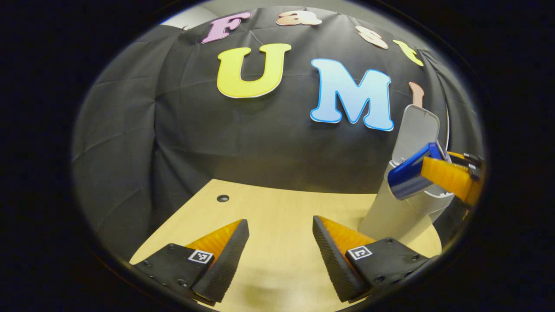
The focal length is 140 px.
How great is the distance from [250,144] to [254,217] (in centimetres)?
34.3

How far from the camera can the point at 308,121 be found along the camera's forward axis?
20.42 inches

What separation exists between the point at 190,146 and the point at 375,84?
0.955 metres

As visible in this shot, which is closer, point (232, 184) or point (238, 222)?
point (238, 222)

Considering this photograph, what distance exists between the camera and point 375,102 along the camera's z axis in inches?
17.36

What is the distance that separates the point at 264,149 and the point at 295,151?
13.4cm

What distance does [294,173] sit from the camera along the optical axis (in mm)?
612

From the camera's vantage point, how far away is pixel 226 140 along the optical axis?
0.585 meters

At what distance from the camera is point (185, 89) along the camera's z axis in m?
0.496

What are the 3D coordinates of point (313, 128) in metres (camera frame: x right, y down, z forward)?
(0.140, -0.140, 0.527)

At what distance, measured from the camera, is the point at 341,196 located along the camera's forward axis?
63.9 centimetres

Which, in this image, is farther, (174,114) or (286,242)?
(174,114)

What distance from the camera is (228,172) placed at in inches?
25.65

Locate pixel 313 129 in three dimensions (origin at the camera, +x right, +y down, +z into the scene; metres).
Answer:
(0.142, -0.138, 0.528)

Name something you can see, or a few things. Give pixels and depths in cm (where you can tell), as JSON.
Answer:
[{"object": "light wooden table", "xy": [277, 203], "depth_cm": 58.8}, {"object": "pale grey bin", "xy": [390, 216]}, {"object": "blue can", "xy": [407, 175]}]

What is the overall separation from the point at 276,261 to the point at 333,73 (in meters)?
0.781

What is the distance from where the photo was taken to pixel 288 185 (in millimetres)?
642
